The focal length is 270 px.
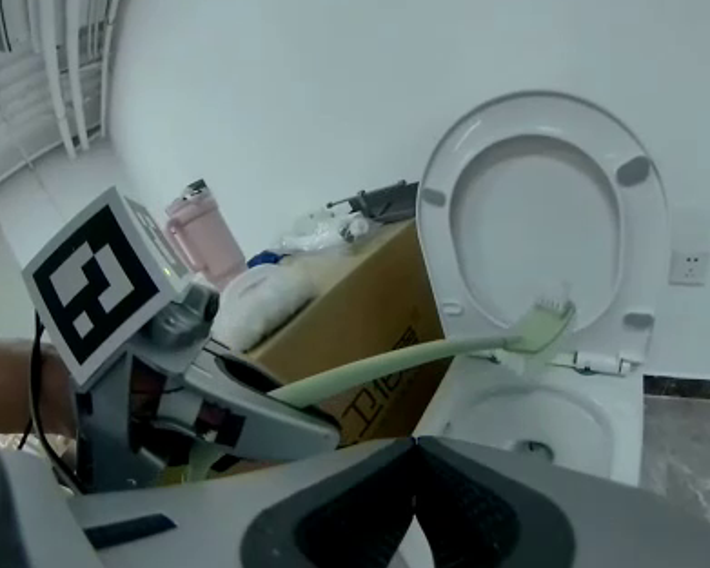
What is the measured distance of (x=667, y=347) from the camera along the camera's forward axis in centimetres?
39.8

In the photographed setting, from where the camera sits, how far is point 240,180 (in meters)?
1.209

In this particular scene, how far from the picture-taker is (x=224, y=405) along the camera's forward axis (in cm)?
12.9

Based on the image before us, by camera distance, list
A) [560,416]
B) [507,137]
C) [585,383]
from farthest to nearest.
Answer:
[560,416], [585,383], [507,137]

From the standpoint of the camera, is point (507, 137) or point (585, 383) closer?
point (507, 137)

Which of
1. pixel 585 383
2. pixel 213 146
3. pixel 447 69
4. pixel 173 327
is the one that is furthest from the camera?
pixel 213 146

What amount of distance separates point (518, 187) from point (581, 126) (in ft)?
0.371

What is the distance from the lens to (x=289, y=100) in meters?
0.786

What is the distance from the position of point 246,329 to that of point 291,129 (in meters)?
0.730

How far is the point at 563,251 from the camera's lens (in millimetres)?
304

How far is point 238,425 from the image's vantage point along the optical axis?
13.2 cm

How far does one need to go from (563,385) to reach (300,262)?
637 mm

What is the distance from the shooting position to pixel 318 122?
0.761 m

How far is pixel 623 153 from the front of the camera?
0.643 feet

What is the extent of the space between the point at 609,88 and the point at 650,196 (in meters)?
0.286

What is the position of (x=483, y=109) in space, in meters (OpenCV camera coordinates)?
(0.152, -0.225, 0.292)

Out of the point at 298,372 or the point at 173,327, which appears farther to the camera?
the point at 298,372

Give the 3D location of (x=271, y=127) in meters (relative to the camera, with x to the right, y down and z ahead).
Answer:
(-0.303, -0.537, 0.902)

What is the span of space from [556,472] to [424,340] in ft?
1.907

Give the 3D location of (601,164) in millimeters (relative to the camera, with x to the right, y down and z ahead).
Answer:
(266, -143, 218)

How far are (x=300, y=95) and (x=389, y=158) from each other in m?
0.354

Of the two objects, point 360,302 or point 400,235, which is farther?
point 400,235

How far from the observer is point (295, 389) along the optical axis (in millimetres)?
170
